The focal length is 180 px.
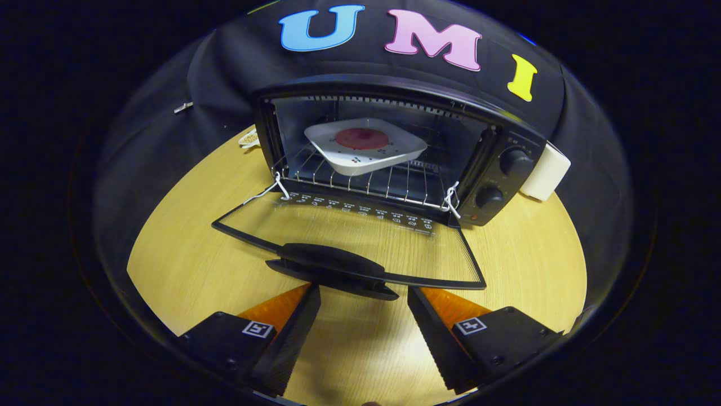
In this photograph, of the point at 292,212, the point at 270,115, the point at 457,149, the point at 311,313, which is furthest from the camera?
the point at 292,212

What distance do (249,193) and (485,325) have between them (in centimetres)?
35.8

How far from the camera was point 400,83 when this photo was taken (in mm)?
120

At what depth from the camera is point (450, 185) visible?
21.5 cm

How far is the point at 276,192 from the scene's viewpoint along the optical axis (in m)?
0.279

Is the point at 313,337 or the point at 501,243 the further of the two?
the point at 501,243

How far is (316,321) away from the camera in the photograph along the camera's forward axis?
0.510 ft

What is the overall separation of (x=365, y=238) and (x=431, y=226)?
9.9 cm

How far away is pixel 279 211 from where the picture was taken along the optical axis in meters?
0.254

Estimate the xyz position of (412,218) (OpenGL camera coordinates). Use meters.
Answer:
(0.069, -0.013, -0.264)

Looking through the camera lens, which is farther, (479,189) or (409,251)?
(409,251)

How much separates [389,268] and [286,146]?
0.222 meters

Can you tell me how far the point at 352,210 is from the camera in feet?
0.878

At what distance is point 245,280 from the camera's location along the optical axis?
175 millimetres

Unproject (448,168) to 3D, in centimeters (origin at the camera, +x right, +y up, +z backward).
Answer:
(12.0, 6.9, -24.2)

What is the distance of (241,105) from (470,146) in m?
0.825

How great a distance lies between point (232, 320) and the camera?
59mm
